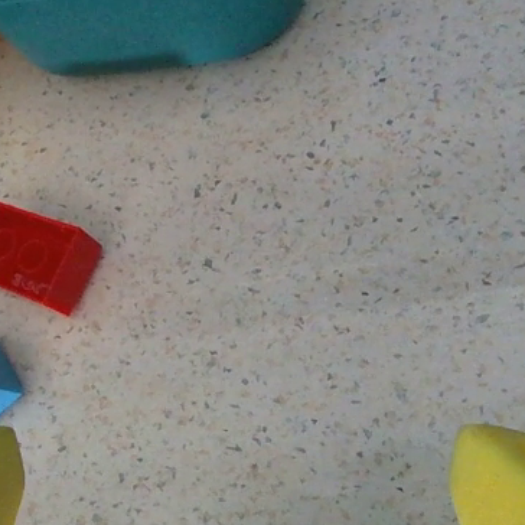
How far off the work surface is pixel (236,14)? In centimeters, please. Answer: 3.4
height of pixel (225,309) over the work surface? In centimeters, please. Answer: 0.0
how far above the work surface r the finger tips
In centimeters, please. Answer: 10.2
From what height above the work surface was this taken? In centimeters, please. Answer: 19.9
